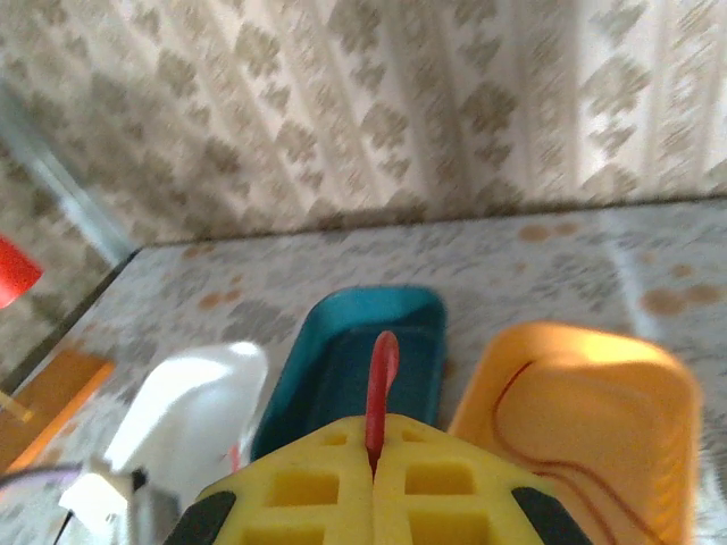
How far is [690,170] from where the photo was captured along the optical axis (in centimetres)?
54.3

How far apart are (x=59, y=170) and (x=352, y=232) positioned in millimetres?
571

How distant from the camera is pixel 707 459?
1.141 feet

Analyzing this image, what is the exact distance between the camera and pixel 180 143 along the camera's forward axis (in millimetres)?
724

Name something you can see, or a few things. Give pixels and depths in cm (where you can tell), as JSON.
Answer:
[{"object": "orange bin", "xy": [591, 420], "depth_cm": 39.2}, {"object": "red cable", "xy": [382, 369]}]

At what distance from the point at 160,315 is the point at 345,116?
1.423ft

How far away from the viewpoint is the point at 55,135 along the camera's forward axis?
78.2cm

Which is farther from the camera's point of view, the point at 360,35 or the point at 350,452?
the point at 360,35

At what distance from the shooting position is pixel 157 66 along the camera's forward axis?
0.637 m

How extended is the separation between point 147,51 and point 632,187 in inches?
27.28

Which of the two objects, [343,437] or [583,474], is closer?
[343,437]

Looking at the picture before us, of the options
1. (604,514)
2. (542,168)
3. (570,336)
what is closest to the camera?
(604,514)

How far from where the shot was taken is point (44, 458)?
562 millimetres

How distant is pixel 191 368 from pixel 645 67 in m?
0.638

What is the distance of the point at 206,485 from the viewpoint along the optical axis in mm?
463

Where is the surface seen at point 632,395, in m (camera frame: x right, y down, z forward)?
(0.240, 0.112, 0.398)

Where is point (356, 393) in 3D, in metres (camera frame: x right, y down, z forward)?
(-0.012, 0.134, 0.491)

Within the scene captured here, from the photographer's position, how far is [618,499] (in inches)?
13.48
